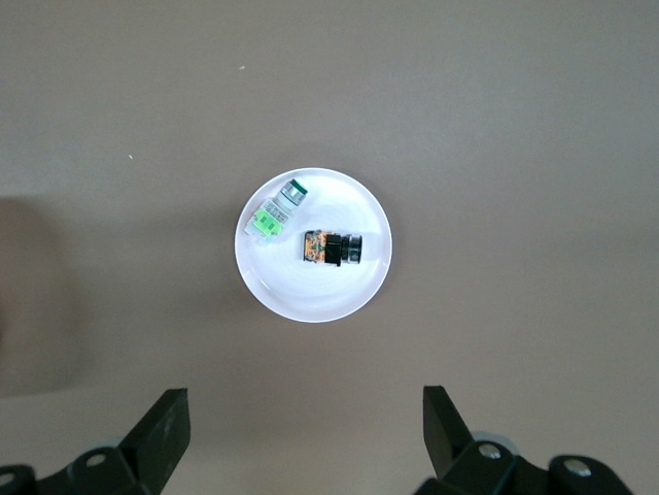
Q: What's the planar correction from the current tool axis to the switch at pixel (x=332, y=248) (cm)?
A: Right by 1.4cm, up by 2.7cm
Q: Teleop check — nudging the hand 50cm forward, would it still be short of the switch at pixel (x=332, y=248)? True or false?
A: False
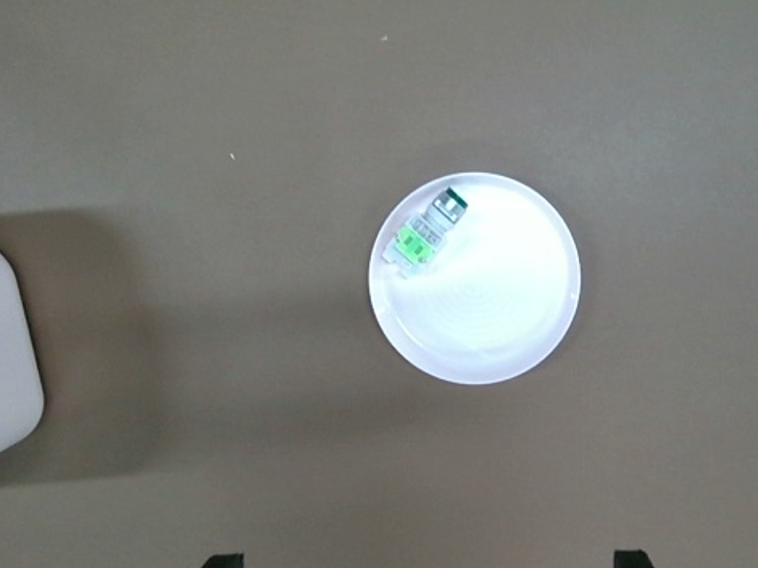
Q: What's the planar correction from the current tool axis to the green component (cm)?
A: Left by 2.1cm, up by 10.6cm
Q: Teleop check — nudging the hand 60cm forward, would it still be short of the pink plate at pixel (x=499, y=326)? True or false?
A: False
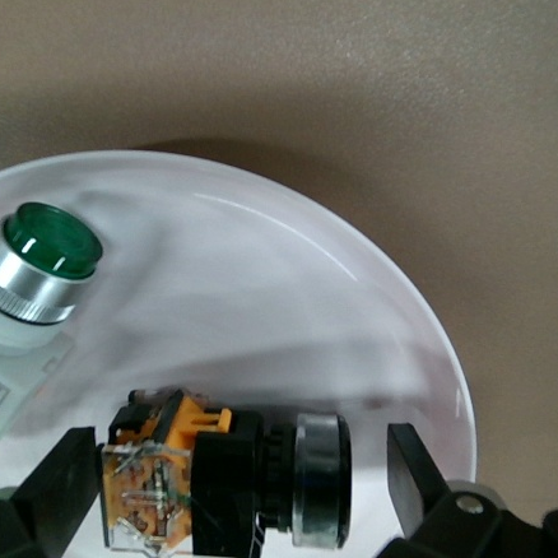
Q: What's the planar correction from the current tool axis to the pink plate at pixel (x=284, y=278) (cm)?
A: Right by 1.4cm, up by 5.5cm
